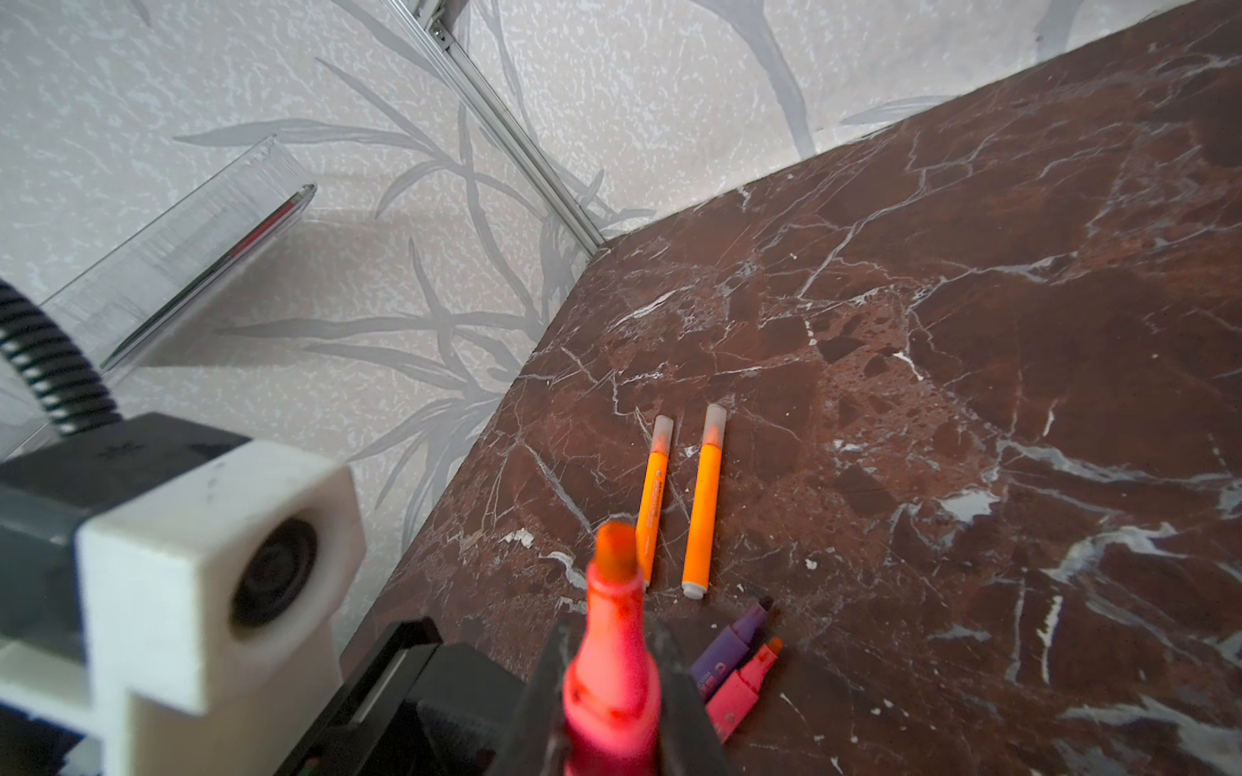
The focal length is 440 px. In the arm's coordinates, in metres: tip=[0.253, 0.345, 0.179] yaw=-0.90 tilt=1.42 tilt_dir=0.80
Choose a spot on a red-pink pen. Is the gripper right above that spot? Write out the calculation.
Red-pink pen: pixel (731, 704)
Going straight down, the gripper lands: below the image
Gap right in the image: about -0.043 m
Gap up in the image: about 0.037 m
Image right, in the arm's axes = (cos(yaw), sin(yaw)) = (cos(-0.90), sin(-0.90)) = (0.622, -0.783)
Image up, in the arm's axes = (-sin(yaw), cos(yaw)) = (0.783, 0.622)
Move = gap right * image right + gap up * image up = -0.043 * (0.622, -0.783) + 0.037 * (0.783, 0.622) = (0.002, 0.057) m
New position = tip + move = (0.253, 0.345) + (0.002, 0.057) = (0.255, 0.402) m
Distance to move = sqrt(0.002^2 + 0.057^2) = 0.057 m
Lined up (within 0.02 m)? 0.057 >= 0.02, so no
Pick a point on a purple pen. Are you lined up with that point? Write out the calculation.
Purple pen: pixel (722, 656)
Going straight down, the gripper lands: below the image
Gap right in the image: about -0.043 m
Gap up in the image: about 0.057 m
Image right, in the arm's axes = (cos(yaw), sin(yaw)) = (cos(-0.90), sin(-0.90)) = (0.622, -0.783)
Image up, in the arm's axes = (-sin(yaw), cos(yaw)) = (0.783, 0.622)
Move = gap right * image right + gap up * image up = -0.043 * (0.622, -0.783) + 0.057 * (0.783, 0.622) = (0.018, 0.069) m
New position = tip + move = (0.253, 0.345) + (0.018, 0.069) = (0.271, 0.414) m
Distance to move = sqrt(0.018^2 + 0.069^2) = 0.071 m
Lined up (within 0.02 m)? 0.071 >= 0.02, so no
